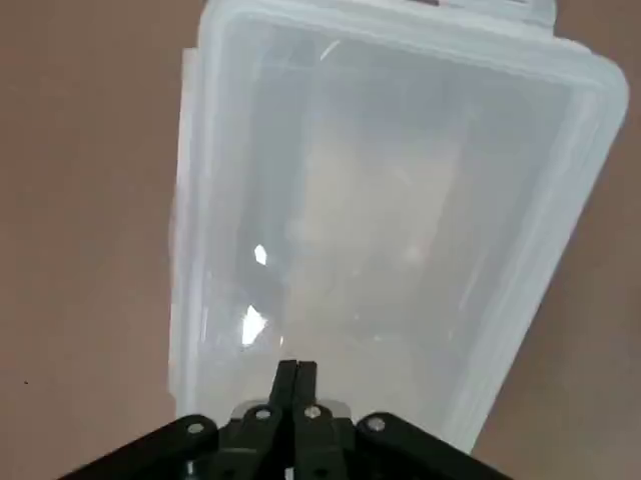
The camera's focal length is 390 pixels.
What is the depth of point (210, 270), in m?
0.292
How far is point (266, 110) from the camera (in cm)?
24.7
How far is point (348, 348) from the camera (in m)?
0.316
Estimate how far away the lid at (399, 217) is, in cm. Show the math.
Physical span ≈ 27.2 cm
Opposite edges: (178, 192), (568, 237)
Span in pixels = √((568 - 178)² + (237 - 192)²) = 393 px
Distance from the camera = focal length × physical span / span in pixels = 390 × 27.2 / 393 = 27.0 cm
